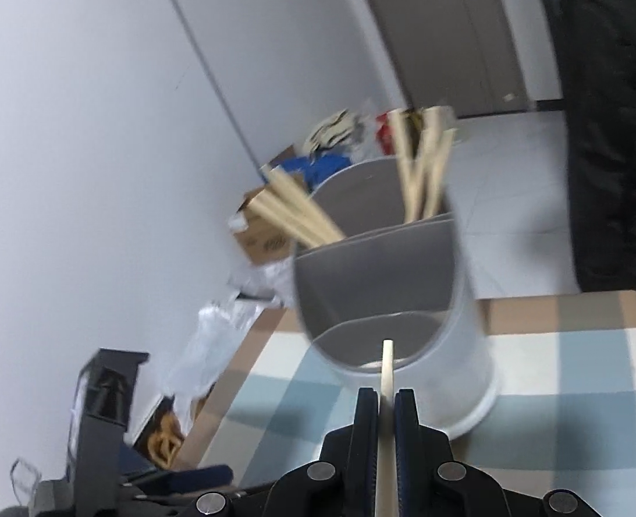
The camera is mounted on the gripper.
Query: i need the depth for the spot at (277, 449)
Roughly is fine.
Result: 29 centimetres
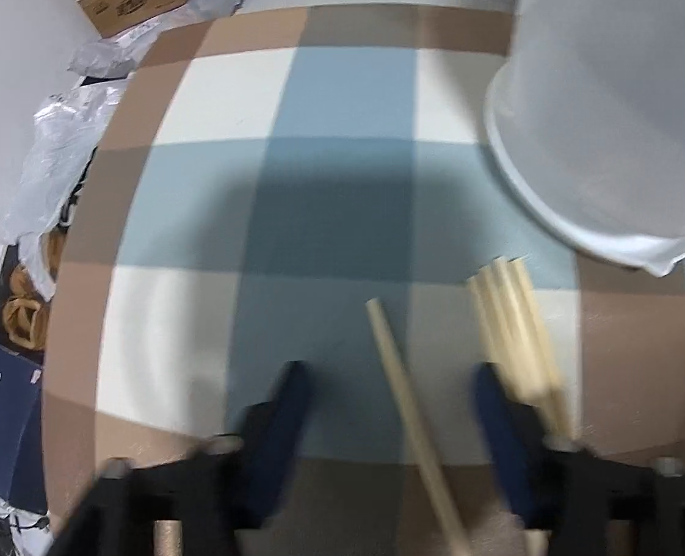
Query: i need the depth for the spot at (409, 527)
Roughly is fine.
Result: 11 centimetres
